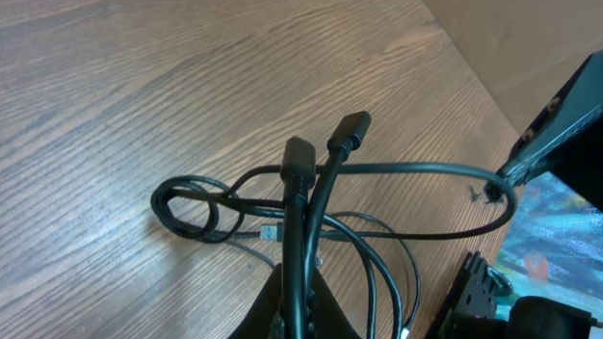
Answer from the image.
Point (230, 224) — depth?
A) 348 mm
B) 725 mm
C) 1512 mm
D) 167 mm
A
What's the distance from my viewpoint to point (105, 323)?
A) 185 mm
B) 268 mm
B
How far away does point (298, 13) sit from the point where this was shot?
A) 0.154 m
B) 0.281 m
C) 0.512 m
C
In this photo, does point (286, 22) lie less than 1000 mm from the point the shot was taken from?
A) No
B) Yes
B
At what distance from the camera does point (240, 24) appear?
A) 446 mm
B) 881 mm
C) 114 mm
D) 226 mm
A
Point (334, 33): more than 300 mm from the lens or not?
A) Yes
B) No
A
